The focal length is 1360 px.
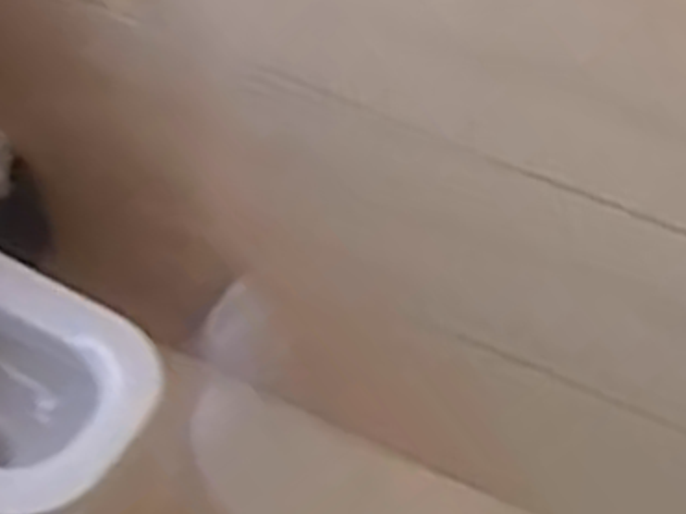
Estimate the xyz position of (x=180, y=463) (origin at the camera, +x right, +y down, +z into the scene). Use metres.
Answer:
(-0.204, 0.259, 1.678)

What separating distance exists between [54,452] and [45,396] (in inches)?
3.54

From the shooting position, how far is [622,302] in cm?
168.9

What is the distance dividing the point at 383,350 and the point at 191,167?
34.8cm

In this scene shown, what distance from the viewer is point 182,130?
1.728m

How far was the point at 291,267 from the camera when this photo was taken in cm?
178.1

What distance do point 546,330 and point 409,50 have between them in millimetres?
392

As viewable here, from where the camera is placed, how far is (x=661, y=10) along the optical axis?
149.7cm

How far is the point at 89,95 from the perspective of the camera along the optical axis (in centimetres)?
173.6

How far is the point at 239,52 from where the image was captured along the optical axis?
166.8 centimetres

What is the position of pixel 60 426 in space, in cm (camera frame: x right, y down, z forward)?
(-31.0, 18.5, 145.8)

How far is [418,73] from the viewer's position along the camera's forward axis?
5.381ft

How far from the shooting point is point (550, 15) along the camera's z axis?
5.080 ft

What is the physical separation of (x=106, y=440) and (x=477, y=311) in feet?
1.899

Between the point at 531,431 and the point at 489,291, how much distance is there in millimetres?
208

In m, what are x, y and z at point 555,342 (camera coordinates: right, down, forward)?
(0.264, 0.110, 1.743)

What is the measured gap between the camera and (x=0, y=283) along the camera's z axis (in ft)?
4.909
